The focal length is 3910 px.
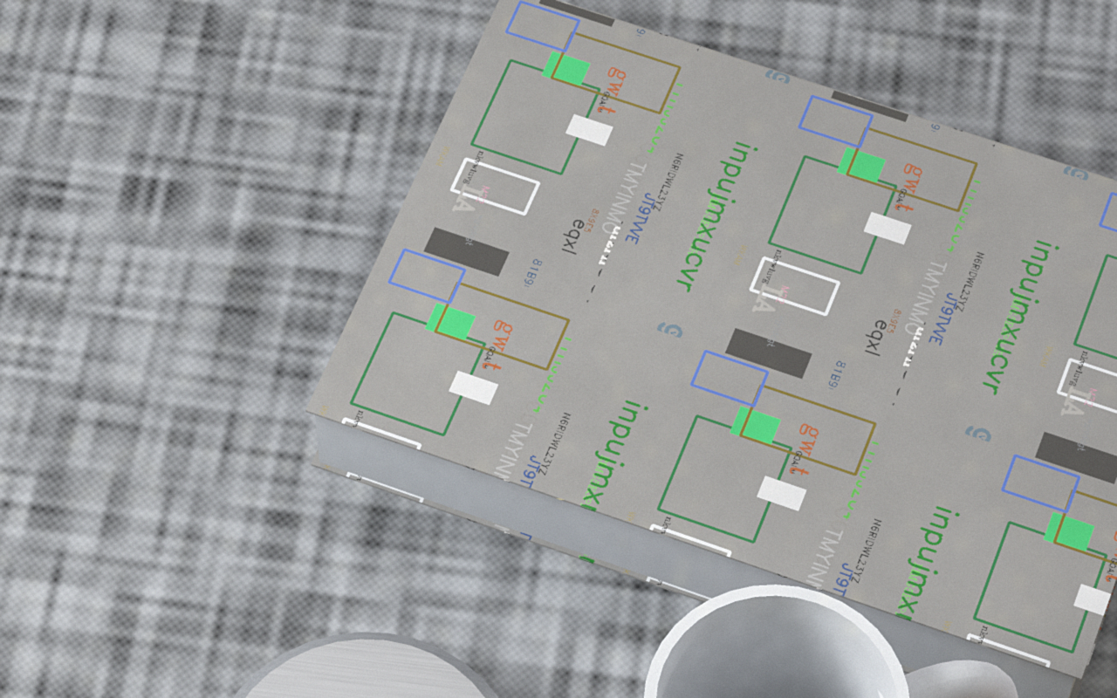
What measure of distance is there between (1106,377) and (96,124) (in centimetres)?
31.1

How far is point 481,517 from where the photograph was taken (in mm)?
1109

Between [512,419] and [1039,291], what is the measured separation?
155 millimetres

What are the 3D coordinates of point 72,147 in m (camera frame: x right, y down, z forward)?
(-0.145, -0.060, 1.169)

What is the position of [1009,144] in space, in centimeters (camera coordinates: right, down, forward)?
(13.5, -6.1, 117.3)

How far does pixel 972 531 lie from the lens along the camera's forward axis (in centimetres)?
107.2

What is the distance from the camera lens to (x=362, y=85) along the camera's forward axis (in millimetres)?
1181

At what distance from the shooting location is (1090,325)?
1.104m

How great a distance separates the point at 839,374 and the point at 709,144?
8.3 centimetres

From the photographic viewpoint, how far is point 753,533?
42.18 inches

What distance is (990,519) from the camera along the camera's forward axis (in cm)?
107.4

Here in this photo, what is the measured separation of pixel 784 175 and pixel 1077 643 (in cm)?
16.6

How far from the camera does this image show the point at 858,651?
3.221 ft

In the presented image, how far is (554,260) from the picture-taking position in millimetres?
1113

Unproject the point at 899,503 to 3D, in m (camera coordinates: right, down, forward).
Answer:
(0.094, 0.043, 1.076)

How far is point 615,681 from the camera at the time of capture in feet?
3.563

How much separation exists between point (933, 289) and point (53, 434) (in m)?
0.255

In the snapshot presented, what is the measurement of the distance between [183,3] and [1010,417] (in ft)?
0.953
